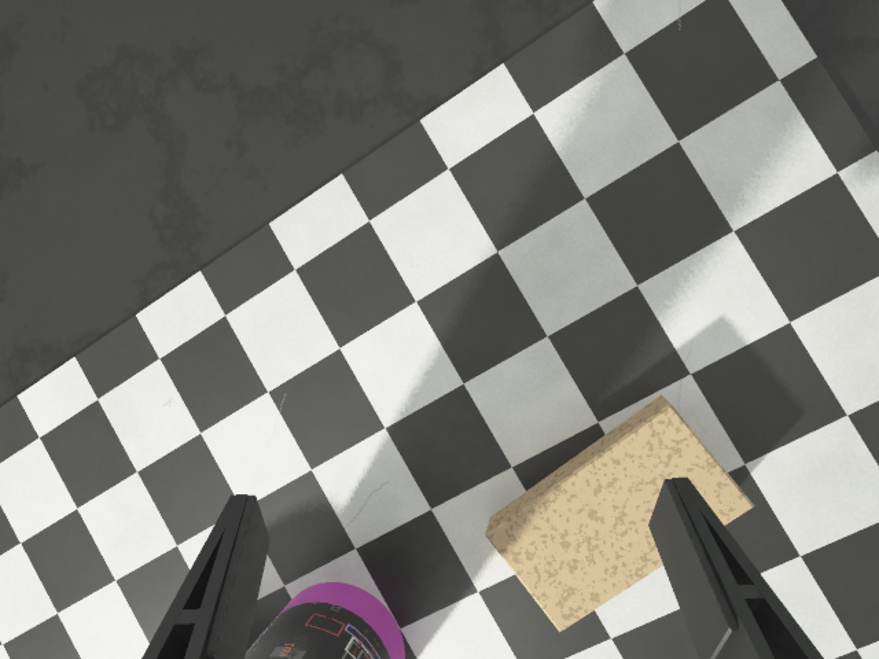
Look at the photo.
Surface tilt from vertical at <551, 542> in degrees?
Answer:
About 90 degrees.
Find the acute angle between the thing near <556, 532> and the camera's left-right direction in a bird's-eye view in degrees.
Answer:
About 39 degrees.
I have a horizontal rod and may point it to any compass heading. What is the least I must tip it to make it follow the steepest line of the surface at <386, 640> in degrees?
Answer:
About 90 degrees.
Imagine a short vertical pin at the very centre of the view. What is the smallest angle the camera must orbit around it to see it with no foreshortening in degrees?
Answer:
About 78 degrees.
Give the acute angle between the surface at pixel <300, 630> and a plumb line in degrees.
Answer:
About 0 degrees.
